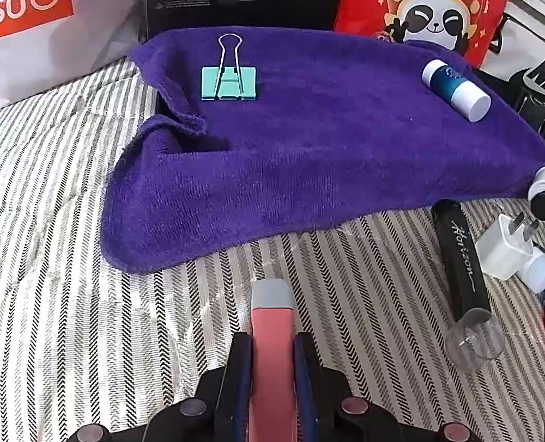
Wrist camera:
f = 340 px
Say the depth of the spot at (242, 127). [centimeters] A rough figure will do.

Roughly 22 cm

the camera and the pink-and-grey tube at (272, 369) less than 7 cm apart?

No

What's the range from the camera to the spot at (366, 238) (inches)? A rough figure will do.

Roughly 7 in

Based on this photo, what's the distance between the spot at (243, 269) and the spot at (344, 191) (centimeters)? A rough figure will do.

Roughly 6 cm

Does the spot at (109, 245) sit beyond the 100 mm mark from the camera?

Yes

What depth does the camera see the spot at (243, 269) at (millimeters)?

Roughly 153 mm

